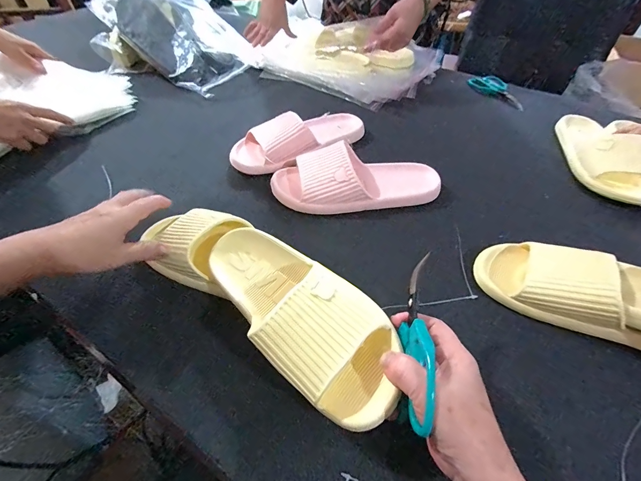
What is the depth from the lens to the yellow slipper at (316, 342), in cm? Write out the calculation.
Opposite edges: (222, 236), (395, 409)
Physical span parallel to the image plane: about 23.7 cm
Span in the image = sqrt((395 - 222)^2 + (409 - 236)^2) = 245 px
Focal length: about 310 px
Distance = focal length * physical span / span in the image = 310 * 23.7 / 245 = 30.0 cm
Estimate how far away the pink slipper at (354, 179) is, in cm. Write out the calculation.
Opposite edges: (271, 191), (437, 173)
Physical span parallel to the image plane: about 25.7 cm
Span in the image = sqrt((437 - 271)^2 + (191 - 173)^2) = 167 px
Distance = focal length * physical span / span in the image = 310 * 25.7 / 167 = 47.7 cm
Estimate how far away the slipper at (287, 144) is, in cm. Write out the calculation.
Opposite edges: (230, 163), (357, 116)
Physical span parallel to the image plane: about 24.1 cm
Span in the image = sqrt((357 - 230)^2 + (163 - 116)^2) = 135 px
Distance = focal length * physical span / span in the image = 310 * 24.1 / 135 = 55.3 cm
